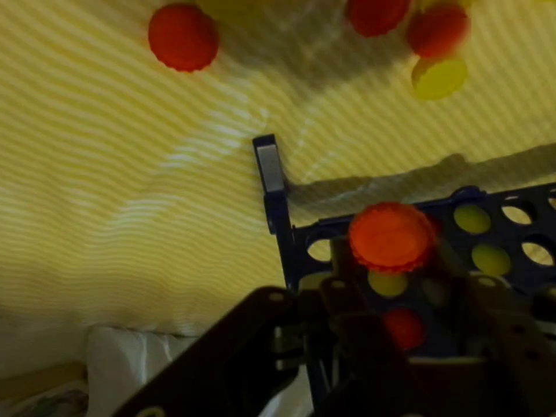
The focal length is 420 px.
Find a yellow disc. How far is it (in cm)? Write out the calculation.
Location: (439, 76)
Endpoints: (412, 79), (465, 78)
Size in pixels = sqrt((465 - 412)^2 + (79 - 78)^2) = 53 px
Real size: about 3.3 cm
Distance = focal length * real size / size in pixels = 420 * 3.3 / 53 = 26.2 cm
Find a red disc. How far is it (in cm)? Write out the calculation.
Location: (184, 38)
Endpoints: (148, 37), (218, 37)
Size in pixels = 218 - 148 = 70 px
Real size: about 3.2 cm
Distance = focal length * real size / size in pixels = 420 * 3.2 / 70 = 19.2 cm
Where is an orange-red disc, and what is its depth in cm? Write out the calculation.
Location: (390, 233)
Endpoints: (348, 237), (434, 237)
Size in pixels = 434 - 348 = 86 px
Real size: about 3.1 cm
Distance = focal length * real size / size in pixels = 420 * 3.1 / 86 = 15.1 cm
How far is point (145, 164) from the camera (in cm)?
26.3
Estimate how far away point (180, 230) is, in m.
0.327
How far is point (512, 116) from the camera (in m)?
0.286
